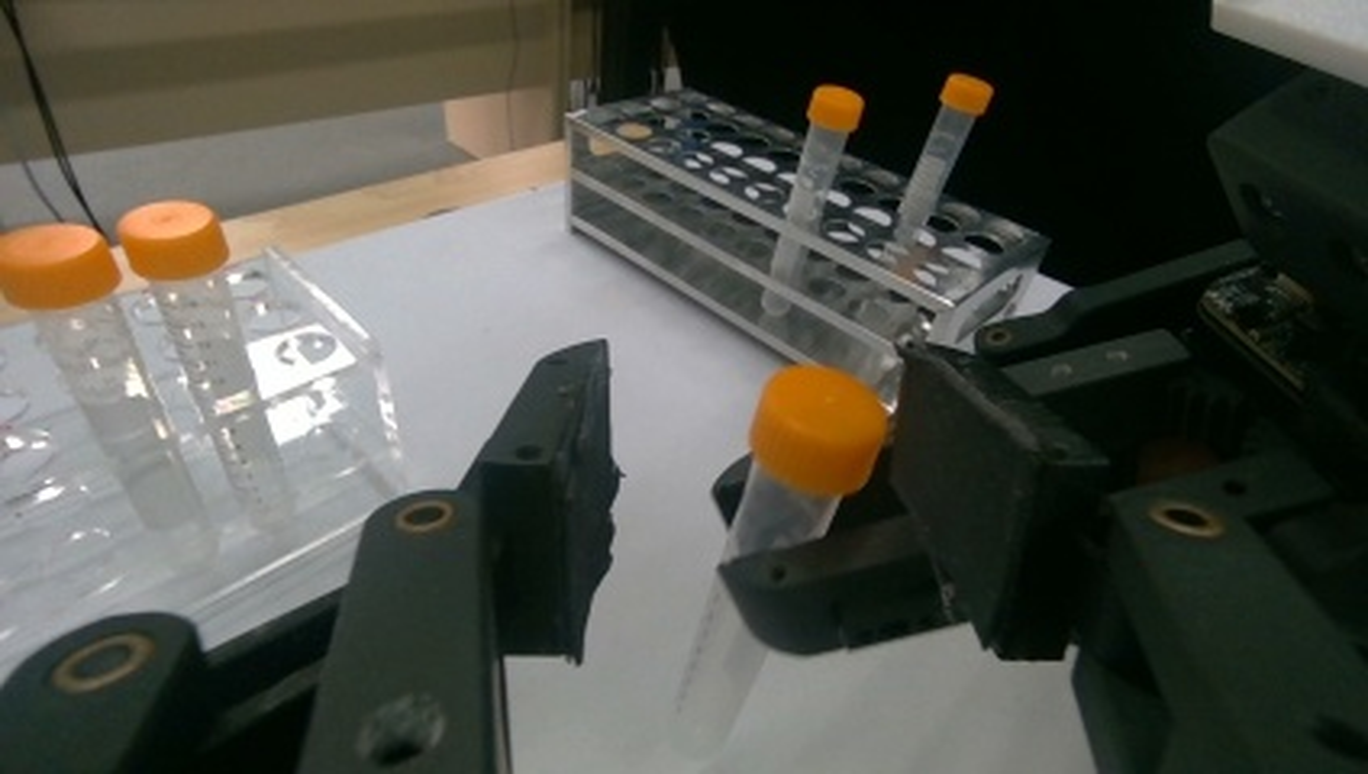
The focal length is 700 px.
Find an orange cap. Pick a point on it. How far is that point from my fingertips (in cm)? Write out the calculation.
Where the fingertips would meet: at (745, 399), depth ≈ 11.2 cm
Orange cap: at (817, 427), depth ≈ 10.9 cm
Ahead = object depth − fingertip depth = 10.9 − 11.2 = -0.3 cm
Right of the fingertips ≈ 1.1 cm
Down from the fingertips ≈ 0.4 cm
Distance = √(ahead² + right² + down²) = √((-0.3)² + 1.1² + 0.4²) = 1.2 cm
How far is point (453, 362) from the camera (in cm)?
32.8
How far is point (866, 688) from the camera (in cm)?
22.3
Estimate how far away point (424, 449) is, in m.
0.283
